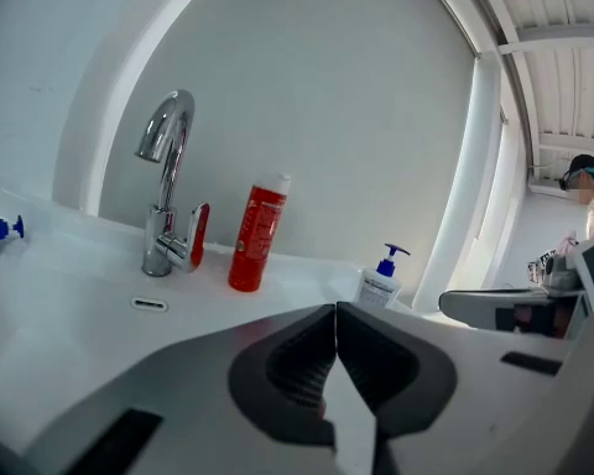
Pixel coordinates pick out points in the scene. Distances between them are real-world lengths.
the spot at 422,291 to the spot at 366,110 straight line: 113 centimeters
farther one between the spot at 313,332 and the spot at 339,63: the spot at 339,63
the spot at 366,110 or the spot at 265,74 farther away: the spot at 366,110
